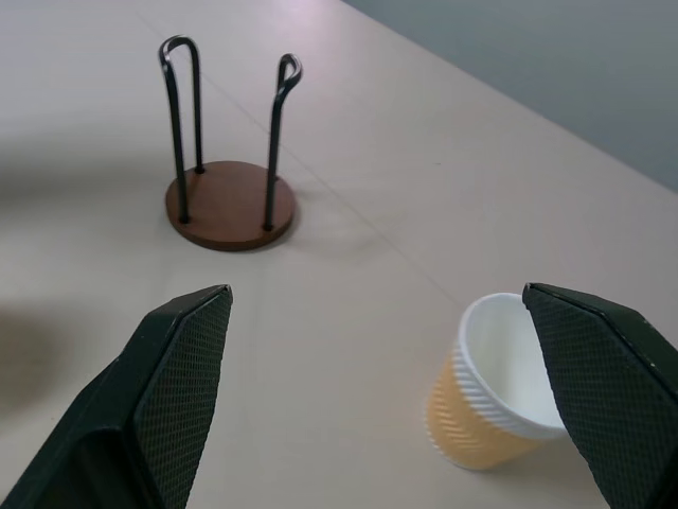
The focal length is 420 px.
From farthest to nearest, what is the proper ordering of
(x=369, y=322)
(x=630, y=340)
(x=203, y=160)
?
(x=203, y=160)
(x=369, y=322)
(x=630, y=340)

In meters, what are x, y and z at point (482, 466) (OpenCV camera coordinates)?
(0.082, 0.117, 0.229)

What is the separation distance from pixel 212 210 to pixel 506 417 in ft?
0.831

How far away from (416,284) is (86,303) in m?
0.232

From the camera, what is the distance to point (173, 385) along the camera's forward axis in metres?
0.068

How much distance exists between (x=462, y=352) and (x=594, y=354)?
120mm

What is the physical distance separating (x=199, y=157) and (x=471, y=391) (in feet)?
0.939

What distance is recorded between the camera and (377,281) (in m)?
0.324

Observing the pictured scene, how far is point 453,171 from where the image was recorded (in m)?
0.451

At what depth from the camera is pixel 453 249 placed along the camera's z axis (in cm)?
36.5

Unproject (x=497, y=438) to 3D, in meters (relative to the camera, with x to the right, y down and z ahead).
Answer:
(0.078, 0.087, 0.198)

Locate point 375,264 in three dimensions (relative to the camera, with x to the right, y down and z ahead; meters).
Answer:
(0.033, 0.008, 0.336)

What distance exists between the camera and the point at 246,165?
1.258 feet

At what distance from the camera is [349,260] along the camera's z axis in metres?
0.333

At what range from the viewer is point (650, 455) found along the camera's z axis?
2.46 inches

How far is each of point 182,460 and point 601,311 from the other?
0.261 ft

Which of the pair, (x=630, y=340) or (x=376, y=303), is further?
(x=376, y=303)

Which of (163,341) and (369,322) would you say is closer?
(163,341)

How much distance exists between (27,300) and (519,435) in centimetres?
28.9

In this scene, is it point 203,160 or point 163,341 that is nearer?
point 163,341

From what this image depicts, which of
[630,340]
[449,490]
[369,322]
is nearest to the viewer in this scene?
[630,340]

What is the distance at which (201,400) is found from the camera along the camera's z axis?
0.081 meters

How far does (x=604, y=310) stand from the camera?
0.252 ft
